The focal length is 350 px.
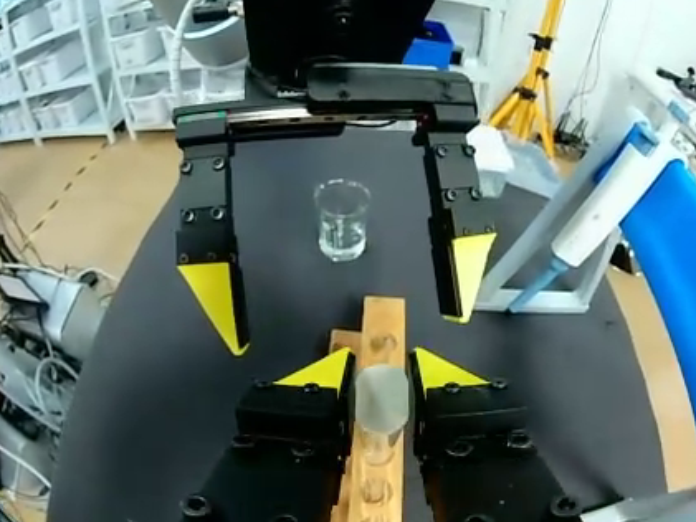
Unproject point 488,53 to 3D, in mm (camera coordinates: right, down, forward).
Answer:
(830, -1244, 1708)

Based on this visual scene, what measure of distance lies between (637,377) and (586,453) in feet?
0.436

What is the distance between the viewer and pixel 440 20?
1746 millimetres

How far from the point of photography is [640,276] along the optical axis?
1363mm

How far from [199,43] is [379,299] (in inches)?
11.02

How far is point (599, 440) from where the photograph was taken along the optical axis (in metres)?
0.269

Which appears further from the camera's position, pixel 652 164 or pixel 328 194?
pixel 328 194

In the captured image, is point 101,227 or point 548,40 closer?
point 548,40

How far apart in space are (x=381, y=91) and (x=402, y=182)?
428 millimetres

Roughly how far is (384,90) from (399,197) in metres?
0.400

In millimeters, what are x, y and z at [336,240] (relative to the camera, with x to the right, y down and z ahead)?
(-14, -24, 414)

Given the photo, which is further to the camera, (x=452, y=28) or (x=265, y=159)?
(x=452, y=28)

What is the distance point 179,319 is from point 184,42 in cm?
30.0

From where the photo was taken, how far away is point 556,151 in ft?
6.653

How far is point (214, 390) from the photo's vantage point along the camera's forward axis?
0.329m

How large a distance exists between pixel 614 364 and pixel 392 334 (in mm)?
300

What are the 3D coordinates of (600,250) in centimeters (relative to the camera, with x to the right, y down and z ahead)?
(27.2, -0.5, 30.7)

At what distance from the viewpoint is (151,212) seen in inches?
63.39

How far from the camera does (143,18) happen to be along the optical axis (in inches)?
69.76

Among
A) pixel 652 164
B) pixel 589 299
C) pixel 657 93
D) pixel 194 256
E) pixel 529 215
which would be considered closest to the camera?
pixel 194 256

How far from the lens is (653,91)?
1.262 metres

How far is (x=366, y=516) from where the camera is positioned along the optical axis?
0.188m

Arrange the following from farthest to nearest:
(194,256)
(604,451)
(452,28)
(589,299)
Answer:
(452,28)
(589,299)
(604,451)
(194,256)
